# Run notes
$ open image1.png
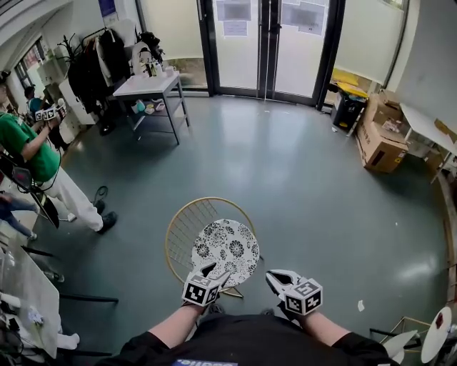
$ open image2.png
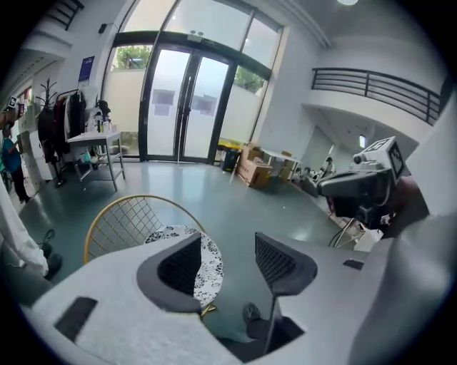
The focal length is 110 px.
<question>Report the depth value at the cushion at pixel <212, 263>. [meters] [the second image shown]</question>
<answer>0.45 m</answer>
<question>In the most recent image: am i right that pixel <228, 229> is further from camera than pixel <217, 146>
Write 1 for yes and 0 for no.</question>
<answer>0</answer>
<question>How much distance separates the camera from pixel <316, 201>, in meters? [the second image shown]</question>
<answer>2.59 m</answer>
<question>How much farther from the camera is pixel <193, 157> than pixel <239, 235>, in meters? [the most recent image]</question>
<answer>1.28 m</answer>
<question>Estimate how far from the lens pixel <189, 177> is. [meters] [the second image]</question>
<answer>1.93 m</answer>
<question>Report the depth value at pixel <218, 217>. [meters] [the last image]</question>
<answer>1.31 m</answer>
